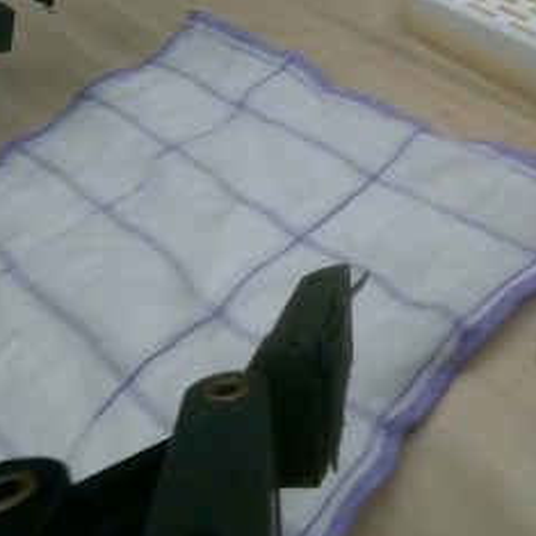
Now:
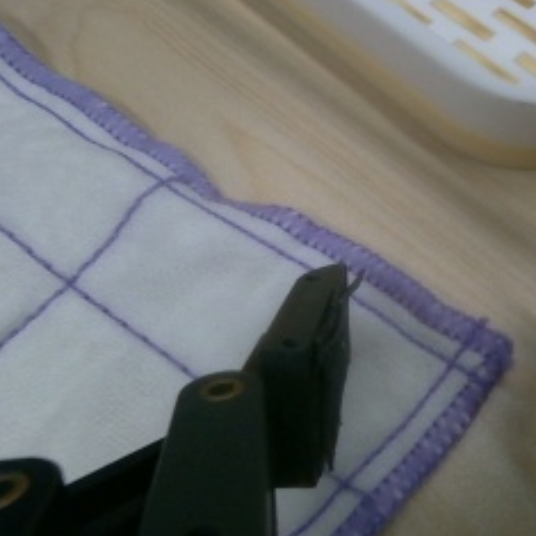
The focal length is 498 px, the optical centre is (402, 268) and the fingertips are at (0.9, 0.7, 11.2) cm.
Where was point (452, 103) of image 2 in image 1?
out of view
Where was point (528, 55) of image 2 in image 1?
out of view
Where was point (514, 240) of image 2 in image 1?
out of view
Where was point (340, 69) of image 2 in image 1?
[501, 82]
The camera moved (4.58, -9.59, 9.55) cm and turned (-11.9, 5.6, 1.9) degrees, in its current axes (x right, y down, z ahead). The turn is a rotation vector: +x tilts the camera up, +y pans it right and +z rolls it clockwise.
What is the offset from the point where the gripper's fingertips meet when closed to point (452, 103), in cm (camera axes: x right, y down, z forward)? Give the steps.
Match in image 1: out of view, so can't triangulate
Estimated depth ≈ 12.5 cm
Right of the camera = (x - centre x) × depth / focal length = (452 - 402) × 12.5 / 498 = 1.3 cm
Down from the camera = (y - centre y) × depth / focal length = (103 - 268) × 12.5 / 498 = -4.1 cm
Offset = (right, down, depth) - fingertips = (1.3, -4.1, 12.5) - (0.9, 0.7, 11.2) = (0.4, -4.8, 1.3) cm
Between the fingers? no
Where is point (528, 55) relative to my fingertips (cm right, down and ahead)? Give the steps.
Match in image 1: out of view, so can't triangulate
Estimated depth ≈ 13.6 cm
Right of the camera = (x - centre x) × depth / focal length = (528 - 402) × 13.6 / 498 = 3.4 cm
Down from the camera = (y - centre y) × depth / focal length = (55 - 268) × 13.6 / 498 = -5.8 cm
Offset = (right, down, depth) - fingertips = (3.4, -5.8, 13.6) - (0.9, 0.7, 11.2) = (2.5, -6.5, 2.4) cm
Between the fingers? no
